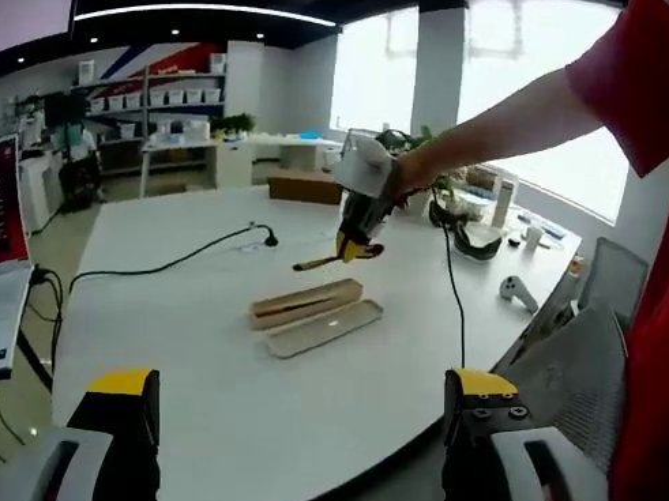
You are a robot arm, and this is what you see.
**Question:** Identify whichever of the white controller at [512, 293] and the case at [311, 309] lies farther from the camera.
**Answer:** The white controller

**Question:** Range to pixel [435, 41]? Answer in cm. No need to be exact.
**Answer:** 247 cm

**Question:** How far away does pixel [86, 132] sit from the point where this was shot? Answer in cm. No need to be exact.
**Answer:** 291 cm

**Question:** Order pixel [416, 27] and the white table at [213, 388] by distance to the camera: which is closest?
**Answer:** The white table at [213, 388]

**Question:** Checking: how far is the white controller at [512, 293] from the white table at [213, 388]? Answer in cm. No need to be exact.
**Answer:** 71 cm

